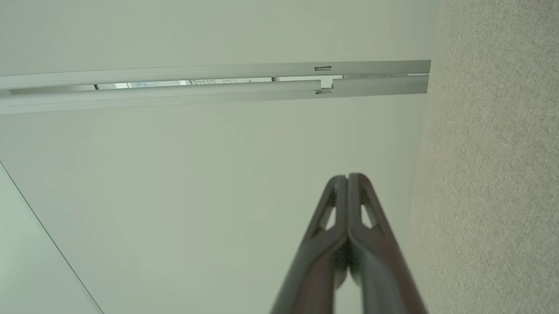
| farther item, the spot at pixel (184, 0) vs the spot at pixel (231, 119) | the spot at pixel (231, 119) |
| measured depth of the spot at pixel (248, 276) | 97.3cm |
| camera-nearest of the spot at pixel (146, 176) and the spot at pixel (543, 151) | the spot at pixel (543, 151) |
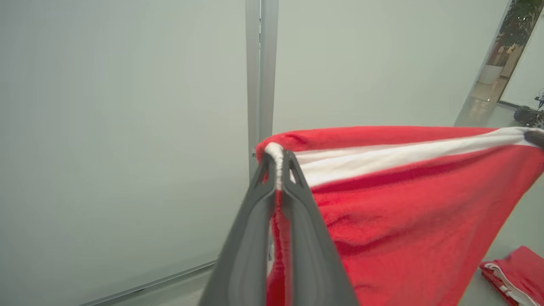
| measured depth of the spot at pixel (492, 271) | 37.1cm |
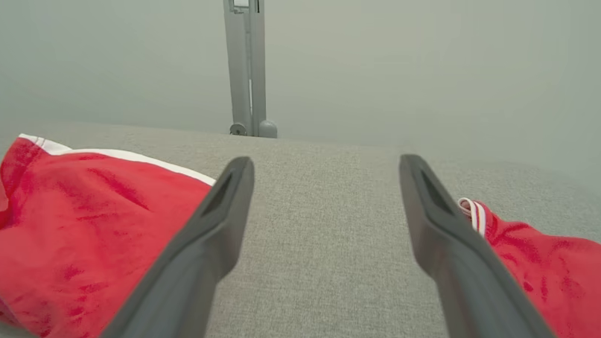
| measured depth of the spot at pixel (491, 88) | 63.3cm |
